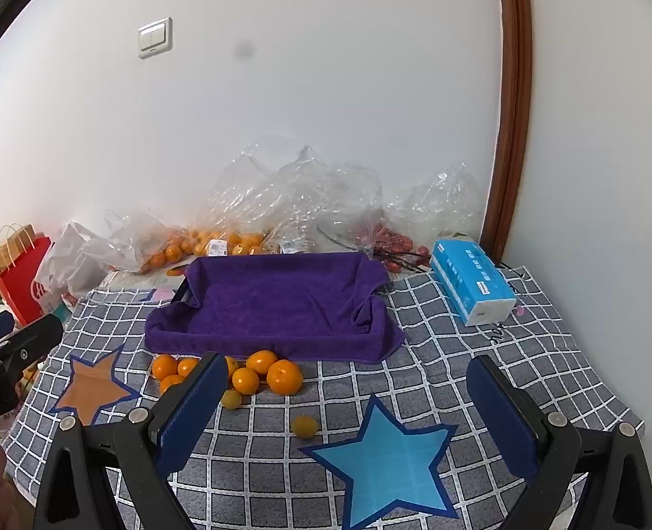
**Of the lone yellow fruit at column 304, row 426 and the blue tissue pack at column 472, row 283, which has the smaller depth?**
Should be the lone yellow fruit.

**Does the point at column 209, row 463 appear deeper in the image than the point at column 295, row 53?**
no

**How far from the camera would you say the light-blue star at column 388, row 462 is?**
Maybe 242 mm.

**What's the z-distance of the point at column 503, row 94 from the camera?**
I'd say 485 mm.

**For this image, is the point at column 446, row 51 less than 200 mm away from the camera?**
no

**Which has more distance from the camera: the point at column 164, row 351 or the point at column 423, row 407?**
The point at column 164, row 351 lies farther out.

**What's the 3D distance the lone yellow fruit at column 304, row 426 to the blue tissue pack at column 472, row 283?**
roughly 304 mm

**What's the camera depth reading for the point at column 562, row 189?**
Around 406 mm.

